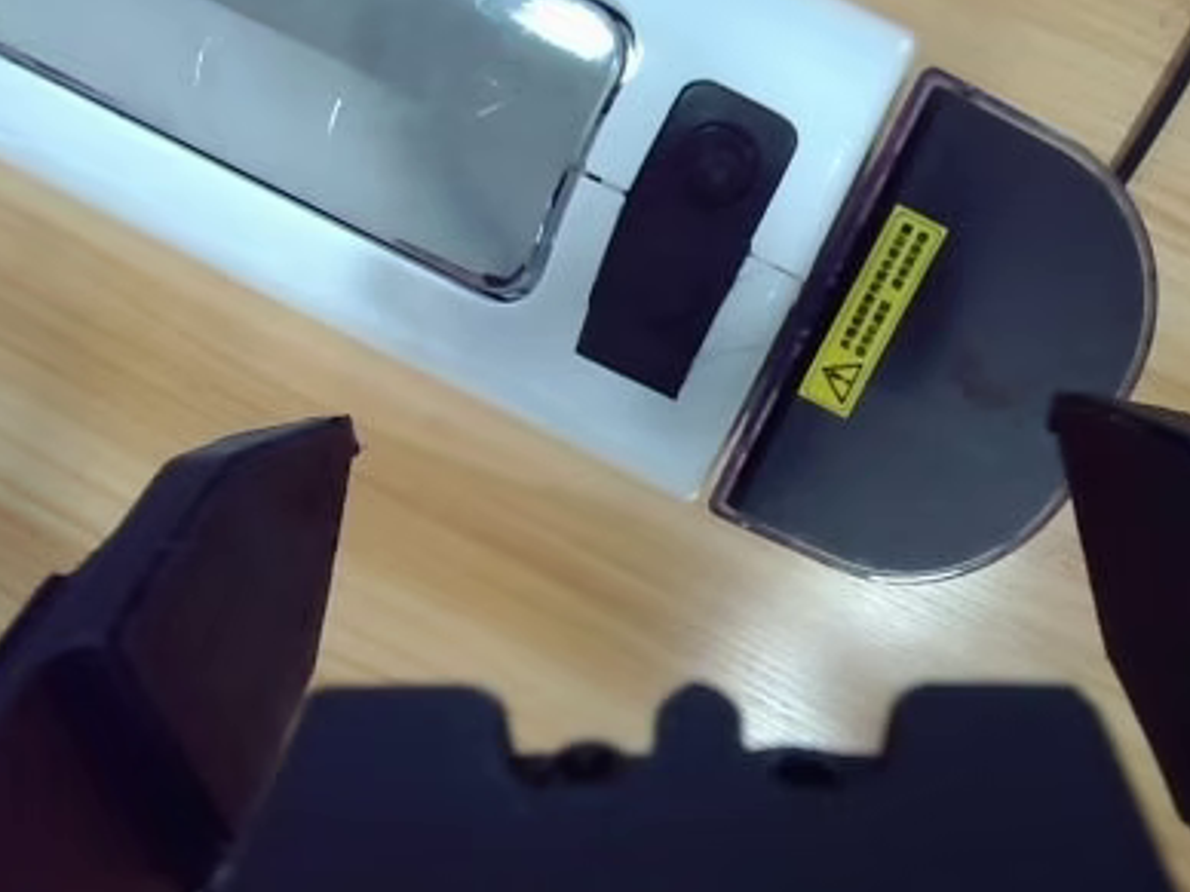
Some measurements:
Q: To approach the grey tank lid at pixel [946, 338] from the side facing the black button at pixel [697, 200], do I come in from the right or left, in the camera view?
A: Left.
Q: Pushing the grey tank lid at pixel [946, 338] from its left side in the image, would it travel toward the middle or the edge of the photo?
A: The edge.
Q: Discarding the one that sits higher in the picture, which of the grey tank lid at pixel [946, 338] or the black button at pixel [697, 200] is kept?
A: The grey tank lid.
